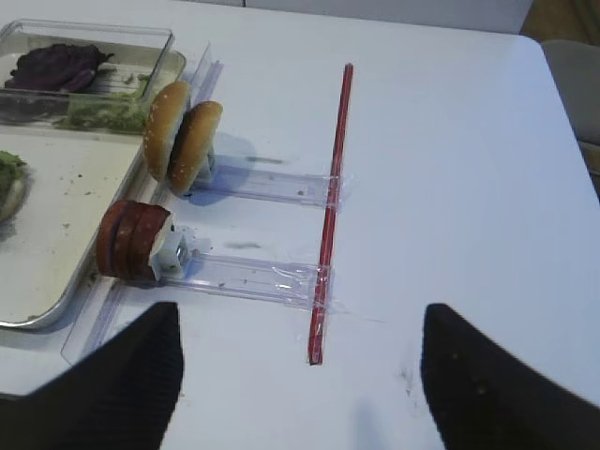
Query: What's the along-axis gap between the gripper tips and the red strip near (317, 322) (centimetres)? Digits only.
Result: 21.2
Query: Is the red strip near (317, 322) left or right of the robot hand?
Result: right
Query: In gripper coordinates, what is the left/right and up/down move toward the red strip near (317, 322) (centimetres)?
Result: right 1.3 and down 14.6
